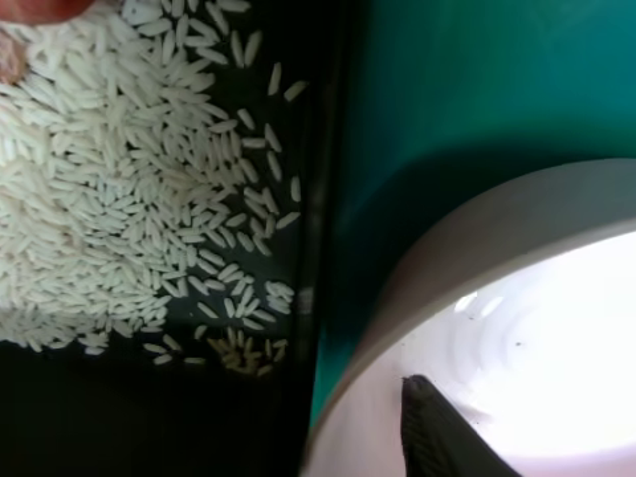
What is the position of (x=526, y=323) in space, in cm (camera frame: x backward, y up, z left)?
(-10.6, -2.2, -5.4)

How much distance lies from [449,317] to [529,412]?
47mm

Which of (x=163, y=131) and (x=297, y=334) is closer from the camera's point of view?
(x=163, y=131)

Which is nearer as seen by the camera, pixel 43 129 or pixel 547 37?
pixel 547 37

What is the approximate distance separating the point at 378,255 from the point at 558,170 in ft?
0.151

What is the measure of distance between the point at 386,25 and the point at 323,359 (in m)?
0.092

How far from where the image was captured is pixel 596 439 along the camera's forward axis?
4.99 inches

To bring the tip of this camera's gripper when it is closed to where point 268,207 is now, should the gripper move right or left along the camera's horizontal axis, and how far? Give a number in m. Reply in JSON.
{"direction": "left", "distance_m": 0.018}

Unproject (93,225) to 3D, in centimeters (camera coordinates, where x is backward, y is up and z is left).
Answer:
(-11.5, 0.3, 5.8)

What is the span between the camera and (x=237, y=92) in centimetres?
9.4

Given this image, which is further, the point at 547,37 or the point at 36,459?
the point at 36,459

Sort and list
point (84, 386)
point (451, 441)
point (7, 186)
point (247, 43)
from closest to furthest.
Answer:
point (451, 441)
point (247, 43)
point (7, 186)
point (84, 386)

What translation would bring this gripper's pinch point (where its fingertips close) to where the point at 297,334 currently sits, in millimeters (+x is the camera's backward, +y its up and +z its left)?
(-31, 6, 12)

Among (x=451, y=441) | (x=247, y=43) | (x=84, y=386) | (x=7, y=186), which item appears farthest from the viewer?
(x=84, y=386)

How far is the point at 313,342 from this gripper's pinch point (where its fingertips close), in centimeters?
3.3

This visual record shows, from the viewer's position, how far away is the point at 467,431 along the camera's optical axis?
65 mm

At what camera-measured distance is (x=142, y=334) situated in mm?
134

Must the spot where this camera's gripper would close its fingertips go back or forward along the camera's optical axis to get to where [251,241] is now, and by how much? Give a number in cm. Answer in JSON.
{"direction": "forward", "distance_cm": 1.7}

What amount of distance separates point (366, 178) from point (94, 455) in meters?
0.106

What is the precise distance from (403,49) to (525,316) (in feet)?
0.231

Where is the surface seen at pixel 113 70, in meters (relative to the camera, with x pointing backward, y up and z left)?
(-0.095, 0.036, 0.043)

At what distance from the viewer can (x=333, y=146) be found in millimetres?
97

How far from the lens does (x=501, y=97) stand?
8.7cm

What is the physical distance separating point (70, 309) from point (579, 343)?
143mm

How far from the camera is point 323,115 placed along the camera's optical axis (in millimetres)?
94

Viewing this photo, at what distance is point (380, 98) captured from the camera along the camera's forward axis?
9.1 cm

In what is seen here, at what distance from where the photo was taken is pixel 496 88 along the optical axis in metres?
0.086
